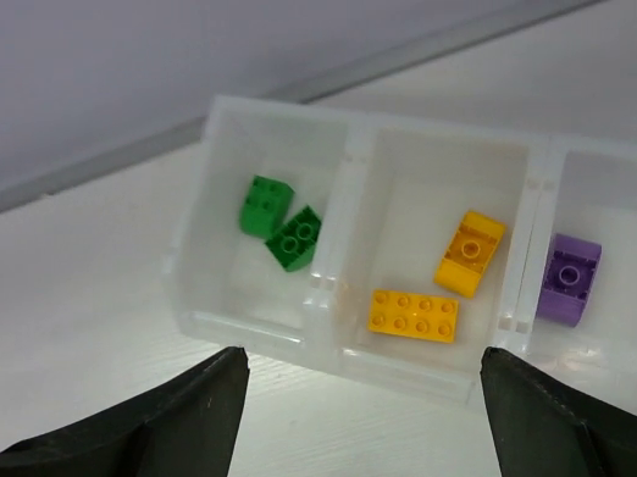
Vertical direction in the photo, the orange-yellow brick seen at column 399, row 314 to the green brick seen at column 266, row 204: up.
Taking the green brick seen at column 266, row 204 as reference, the orange-yellow brick seen at column 399, row 314 appears on the right side in the photo.
With the camera unmoved, the horizontal direction the purple brick seen at column 574, row 256 must move in to be centred is left.
